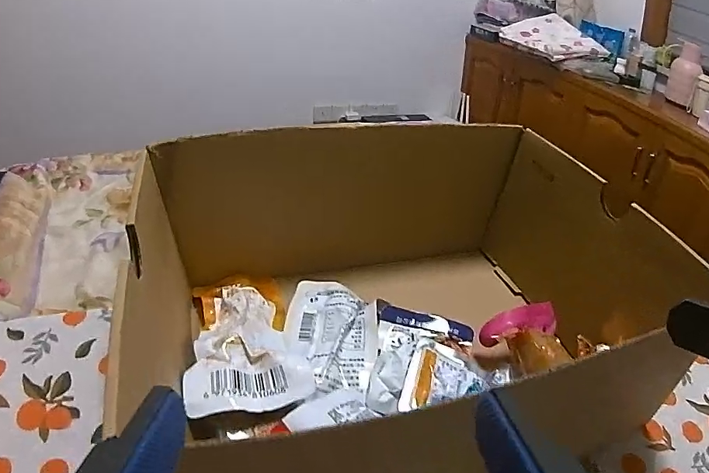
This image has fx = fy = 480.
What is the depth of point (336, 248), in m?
0.39
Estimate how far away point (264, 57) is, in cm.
189.7
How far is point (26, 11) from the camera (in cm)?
141.8
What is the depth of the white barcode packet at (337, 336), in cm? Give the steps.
Physical span ≈ 6.1 cm
Endpoints: (286, 336), (377, 336)
Span in pixels = 377 - 286 = 91 px
Depth = focal length × physical span / span in pixels = 480 × 6.1 / 91 = 32.2 cm
